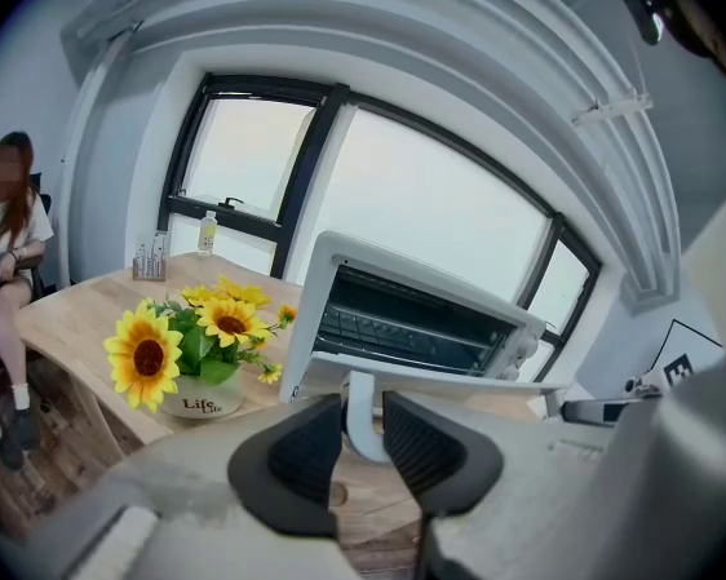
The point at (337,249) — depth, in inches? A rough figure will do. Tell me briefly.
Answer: 7 inches.
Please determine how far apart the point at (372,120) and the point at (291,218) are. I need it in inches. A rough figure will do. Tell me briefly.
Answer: I get 28 inches.
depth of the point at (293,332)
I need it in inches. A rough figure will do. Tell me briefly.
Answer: About 9 inches from the camera.
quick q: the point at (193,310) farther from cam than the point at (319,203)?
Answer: No.
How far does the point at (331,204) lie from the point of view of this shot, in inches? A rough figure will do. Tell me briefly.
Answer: 40 inches or so.
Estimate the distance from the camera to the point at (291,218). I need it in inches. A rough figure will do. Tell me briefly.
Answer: It's about 37 inches away.
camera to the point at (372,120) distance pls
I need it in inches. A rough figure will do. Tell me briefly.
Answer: 35 inches from the camera.
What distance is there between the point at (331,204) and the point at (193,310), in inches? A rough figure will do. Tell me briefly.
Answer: Just about 39 inches.
